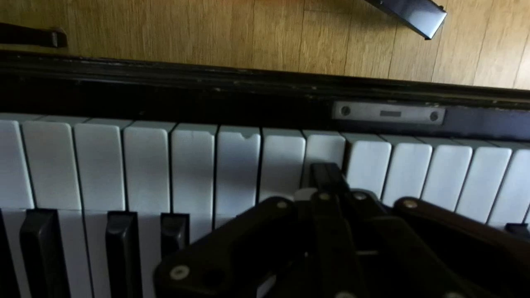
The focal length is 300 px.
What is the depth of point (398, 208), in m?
0.119
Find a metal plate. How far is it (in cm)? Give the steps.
Location: (389, 114)
Endpoints: (333, 109), (443, 116)
Size in the image = √((443 - 333)² + (116 - 109)²) = 110 px
Real size ≈ 6.9 cm
Distance from the camera = focal length · real size / size in the image = 300 · 6.9 / 110 = 18.8 cm
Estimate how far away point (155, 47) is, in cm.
84.0
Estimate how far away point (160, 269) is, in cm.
8.5
